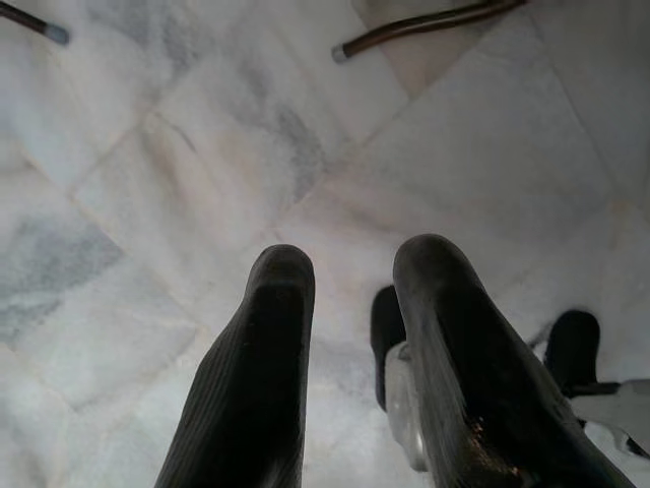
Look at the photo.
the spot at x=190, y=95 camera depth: 66.5 cm.
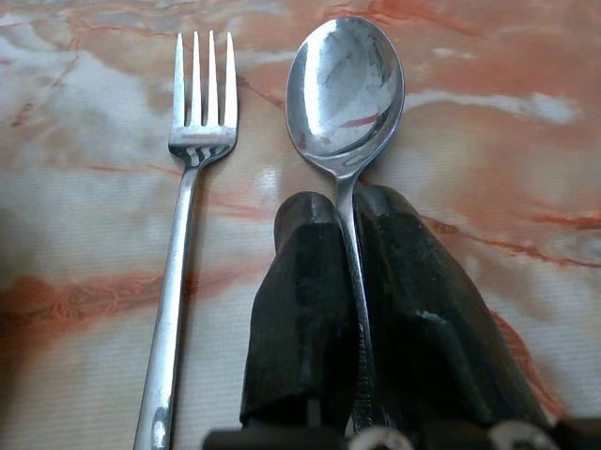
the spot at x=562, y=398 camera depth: 8.2 cm.
